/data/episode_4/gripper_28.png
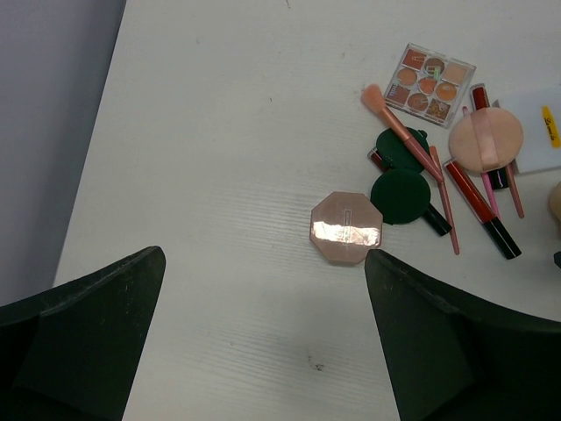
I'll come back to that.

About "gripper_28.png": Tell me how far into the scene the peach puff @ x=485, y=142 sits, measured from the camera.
Around 30.6 centimetres.
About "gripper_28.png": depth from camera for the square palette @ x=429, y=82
I'd estimate 33.7 centimetres.
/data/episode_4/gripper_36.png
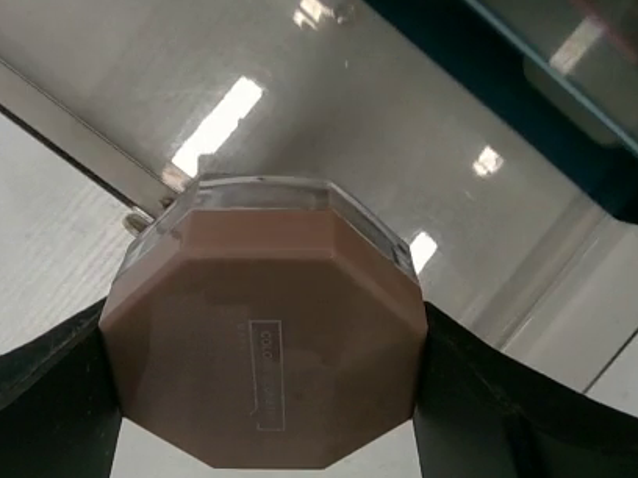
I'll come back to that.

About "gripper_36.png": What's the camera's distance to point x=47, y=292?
About 28.0 centimetres from the camera.
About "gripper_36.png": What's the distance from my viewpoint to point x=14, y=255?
Estimated at 27.6 centimetres.
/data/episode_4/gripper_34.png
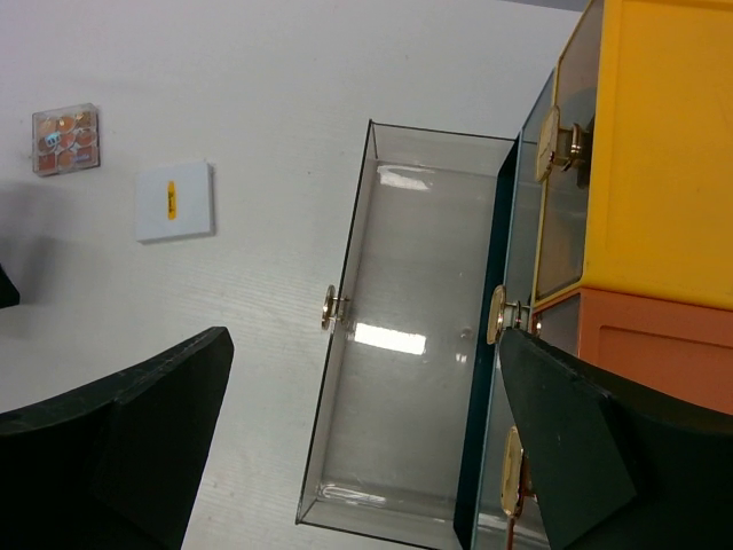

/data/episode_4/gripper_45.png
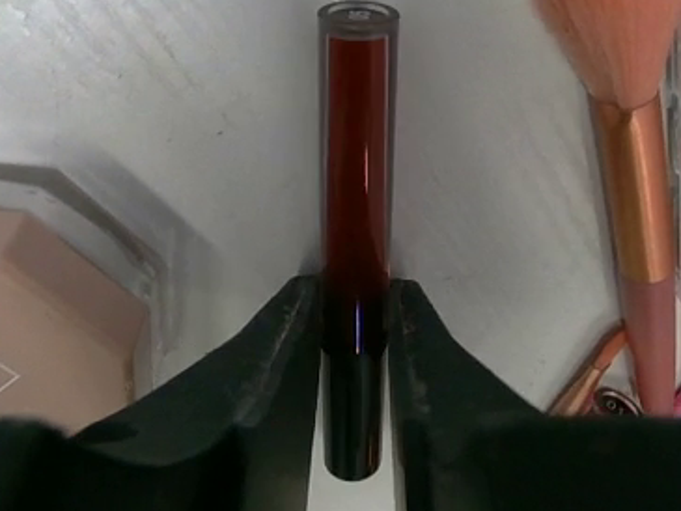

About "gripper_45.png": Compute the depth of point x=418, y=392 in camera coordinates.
Its depth is about 8.7 centimetres.
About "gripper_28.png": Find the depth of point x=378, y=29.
Roughly 35.6 centimetres.
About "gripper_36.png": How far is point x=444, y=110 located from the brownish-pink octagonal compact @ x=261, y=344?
Just about 20.3 centimetres.
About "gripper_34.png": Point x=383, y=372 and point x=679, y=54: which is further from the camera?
Point x=383, y=372 is more distant.
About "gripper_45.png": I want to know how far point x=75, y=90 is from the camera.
Maybe 12.3 centimetres.
